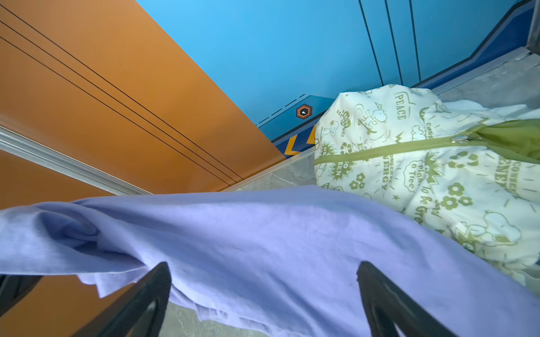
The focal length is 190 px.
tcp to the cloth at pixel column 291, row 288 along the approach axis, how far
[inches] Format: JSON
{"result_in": 3.9}
